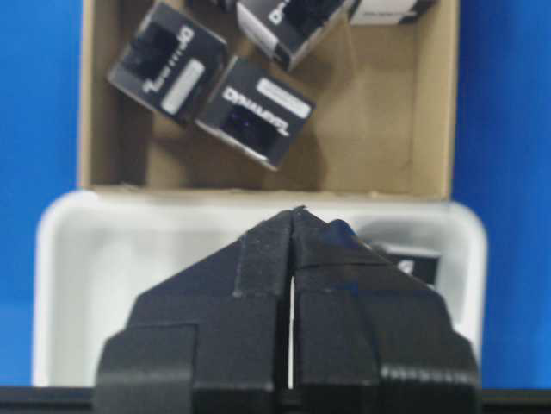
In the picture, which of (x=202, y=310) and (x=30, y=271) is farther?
(x=30, y=271)

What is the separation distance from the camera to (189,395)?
0.078m

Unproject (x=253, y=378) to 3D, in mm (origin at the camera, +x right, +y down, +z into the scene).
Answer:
(-3, 23, 77)

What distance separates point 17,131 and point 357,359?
37.7 cm

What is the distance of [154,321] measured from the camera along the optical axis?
0.081 m

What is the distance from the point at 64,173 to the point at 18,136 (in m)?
0.041

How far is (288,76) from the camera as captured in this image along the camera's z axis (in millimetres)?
401

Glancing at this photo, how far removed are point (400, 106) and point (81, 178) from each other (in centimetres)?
22.6

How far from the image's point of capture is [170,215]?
1.261 ft

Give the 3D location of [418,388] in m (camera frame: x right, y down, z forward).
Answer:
(0.020, 0.024, 0.078)

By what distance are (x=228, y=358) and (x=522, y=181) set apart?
1.269 feet

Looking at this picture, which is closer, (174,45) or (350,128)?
(174,45)

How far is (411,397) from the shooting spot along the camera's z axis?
3.05 inches

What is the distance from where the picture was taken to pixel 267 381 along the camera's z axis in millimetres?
76

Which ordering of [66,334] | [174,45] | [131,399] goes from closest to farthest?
[131,399] < [174,45] < [66,334]

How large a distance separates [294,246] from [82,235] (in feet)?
0.982

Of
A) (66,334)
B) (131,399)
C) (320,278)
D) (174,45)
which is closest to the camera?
(131,399)

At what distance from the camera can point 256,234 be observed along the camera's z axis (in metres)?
0.128

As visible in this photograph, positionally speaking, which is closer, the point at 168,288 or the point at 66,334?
the point at 168,288

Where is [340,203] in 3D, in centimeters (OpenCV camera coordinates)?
(4.7, -0.8, 38.5)

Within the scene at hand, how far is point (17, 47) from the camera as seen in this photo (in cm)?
39.0

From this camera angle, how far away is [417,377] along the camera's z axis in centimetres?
7.8

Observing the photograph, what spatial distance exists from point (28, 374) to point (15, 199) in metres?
0.126
